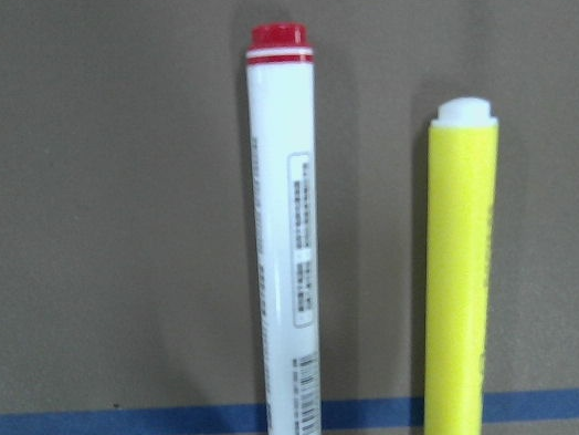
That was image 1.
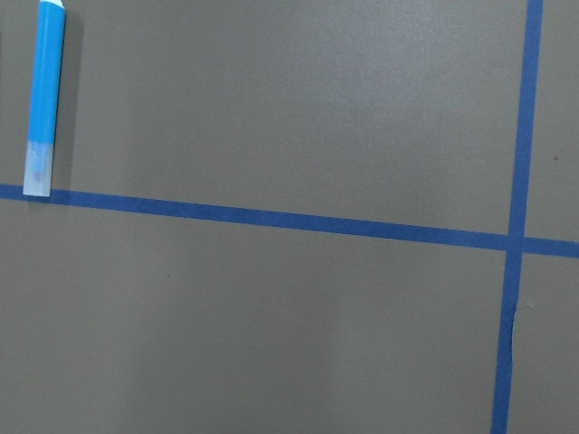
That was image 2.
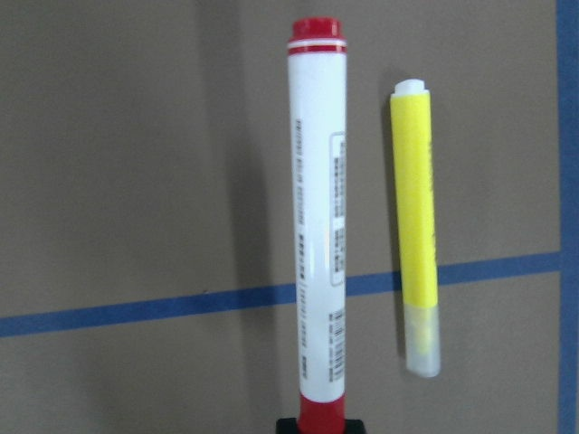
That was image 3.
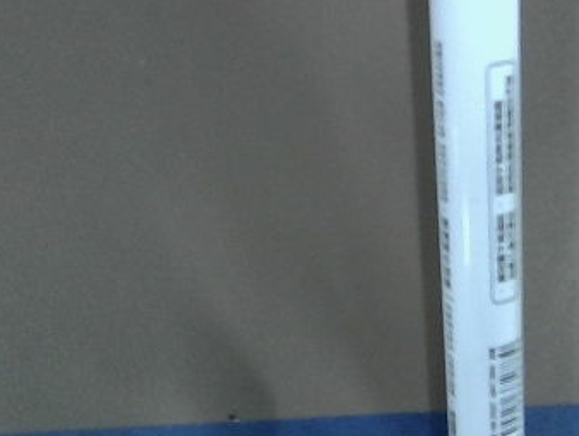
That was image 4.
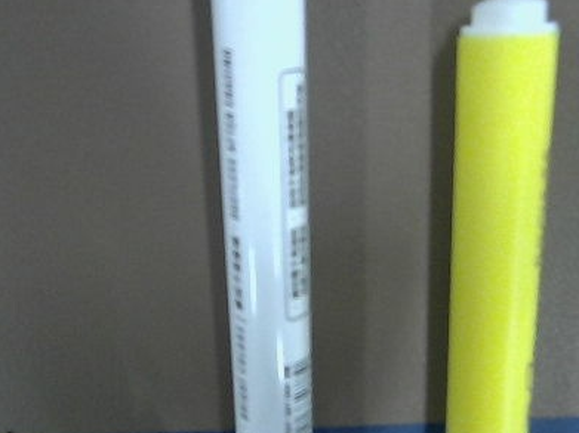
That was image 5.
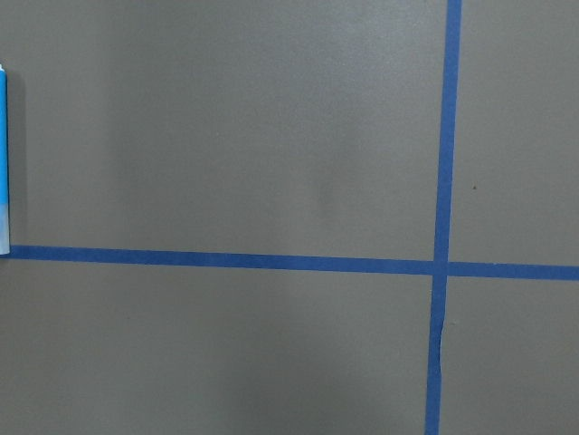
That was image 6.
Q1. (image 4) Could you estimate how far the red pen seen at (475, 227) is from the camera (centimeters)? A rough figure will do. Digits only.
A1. 14

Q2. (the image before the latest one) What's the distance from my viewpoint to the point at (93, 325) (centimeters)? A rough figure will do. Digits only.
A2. 14

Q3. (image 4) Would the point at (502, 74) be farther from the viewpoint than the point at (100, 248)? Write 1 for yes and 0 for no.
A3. 0

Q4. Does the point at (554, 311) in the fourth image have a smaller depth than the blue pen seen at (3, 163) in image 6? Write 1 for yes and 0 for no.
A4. 1

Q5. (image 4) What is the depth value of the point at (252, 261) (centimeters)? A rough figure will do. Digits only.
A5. 17

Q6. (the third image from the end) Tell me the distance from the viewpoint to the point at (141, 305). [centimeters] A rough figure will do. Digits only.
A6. 17

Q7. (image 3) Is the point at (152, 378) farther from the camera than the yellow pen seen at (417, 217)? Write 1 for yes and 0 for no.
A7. 1

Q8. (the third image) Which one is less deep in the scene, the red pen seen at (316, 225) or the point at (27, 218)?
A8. red pen seen at (316, 225)

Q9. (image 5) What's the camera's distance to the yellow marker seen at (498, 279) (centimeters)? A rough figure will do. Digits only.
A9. 13

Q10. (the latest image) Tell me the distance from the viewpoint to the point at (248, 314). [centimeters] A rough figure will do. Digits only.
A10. 30

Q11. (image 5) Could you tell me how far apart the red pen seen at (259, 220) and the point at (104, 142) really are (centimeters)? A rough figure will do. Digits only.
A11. 3

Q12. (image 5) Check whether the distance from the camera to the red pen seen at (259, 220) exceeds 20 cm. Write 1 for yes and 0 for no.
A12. 0

